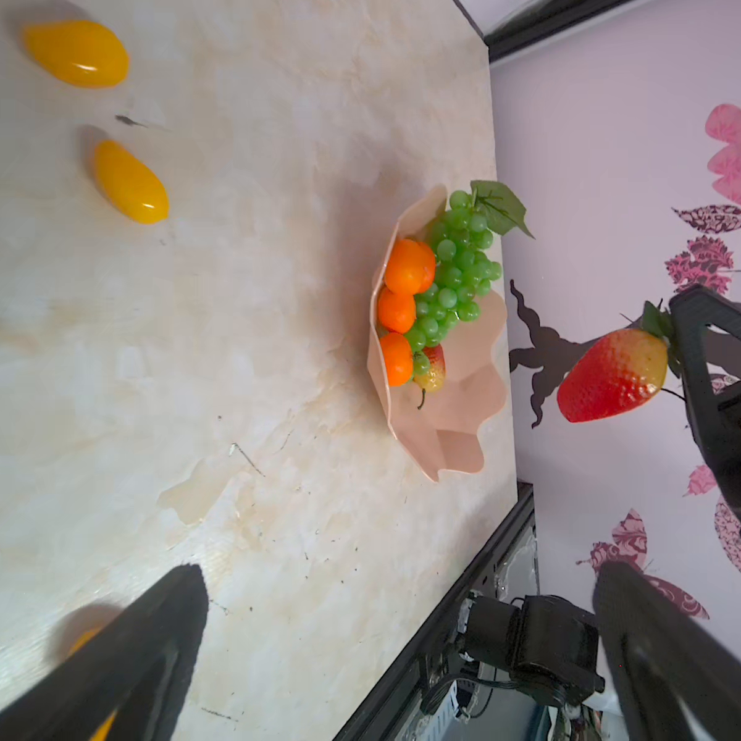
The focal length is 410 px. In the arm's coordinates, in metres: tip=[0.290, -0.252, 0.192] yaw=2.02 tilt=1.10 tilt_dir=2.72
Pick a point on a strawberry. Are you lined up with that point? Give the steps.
Strawberry: at (615, 379)
Where the gripper would land if lowered vertically: (80, 505)
Gap right in the picture ≈ 0.149 m
Gap up in the picture ≈ 0.054 m
Picture right, in the arm's axes = (cos(yaw), sin(yaw)) = (cos(2.02), sin(2.02)) = (-0.434, 0.901)
Picture up, in the arm's axes = (-sin(yaw), cos(yaw)) = (-0.901, -0.434)
Move = gap right × picture right + gap up × picture up = 0.149 × (-0.434, 0.901) + 0.054 × (-0.901, -0.434) = (-0.113, 0.111) m
Goal = tip + move = (0.290, -0.252) + (-0.113, 0.111) = (0.177, -0.141) m
Distance to move = √((-0.113)² + 0.111²) = 0.158 m
Lined up (within 0.02 m)? 0.158 ≥ 0.02, so no
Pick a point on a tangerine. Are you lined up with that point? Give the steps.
Tangerine: at (397, 348)
Where the gripper would land if lowered vertically: (80, 505)
Gap right in the picture ≈ 0.206 m
Gap up in the picture ≈ 0.093 m
Picture right, in the arm's axes = (cos(yaw), sin(yaw)) = (cos(2.02), sin(2.02)) = (-0.434, 0.901)
Picture up, in the arm's axes = (-sin(yaw), cos(yaw)) = (-0.901, -0.434)
Move = gap right × picture right + gap up × picture up = 0.206 × (-0.434, 0.901) + 0.093 × (-0.901, -0.434) = (-0.173, 0.145) m
Goal = tip + move = (0.290, -0.252) + (-0.173, 0.145) = (0.117, -0.107) m
Distance to move = √((-0.173)² + 0.145²) = 0.226 m
Lined up (within 0.02 m)? 0.226 ≥ 0.02, so no
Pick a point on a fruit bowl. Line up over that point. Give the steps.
Fruit bowl: at (434, 430)
Where the gripper would land if lowered vertically: (80, 505)
Gap right in the picture ≈ 0.293 m
Gap up in the picture ≈ 0.027 m
Picture right, in the arm's axes = (cos(yaw), sin(yaw)) = (cos(2.02), sin(2.02)) = (-0.434, 0.901)
Picture up, in the arm's axes = (-sin(yaw), cos(yaw)) = (-0.901, -0.434)
Move = gap right × picture right + gap up × picture up = 0.293 × (-0.434, 0.901) + 0.027 × (-0.901, -0.434) = (-0.151, 0.252) m
Goal = tip + move = (0.290, -0.252) + (-0.151, 0.252) = (0.139, 0.000) m
Distance to move = √((-0.151)² + 0.252²) = 0.294 m
Lined up before moving (within 0.02 m)? 0.294 ≥ 0.02, so no
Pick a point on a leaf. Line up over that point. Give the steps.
Leaf: at (496, 196)
Where the gripper would land if lowered vertically: (80, 505)
Gap right in the picture ≈ 0.264 m
Gap up in the picture ≈ 0.225 m
Picture right, in the arm's axes = (cos(yaw), sin(yaw)) = (cos(2.02), sin(2.02)) = (-0.434, 0.901)
Picture up, in the arm's axes = (-sin(yaw), cos(yaw)) = (-0.901, -0.434)
Move = gap right × picture right + gap up × picture up = 0.264 × (-0.434, 0.901) + 0.225 × (-0.901, -0.434) = (-0.317, 0.140) m
Goal = tip + move = (0.290, -0.252) + (-0.317, 0.140) = (-0.027, -0.112) m
Distance to move = √((-0.317)² + 0.140²) = 0.347 m
Lined up before moving (within 0.02 m)? 0.347 ≥ 0.02, so no
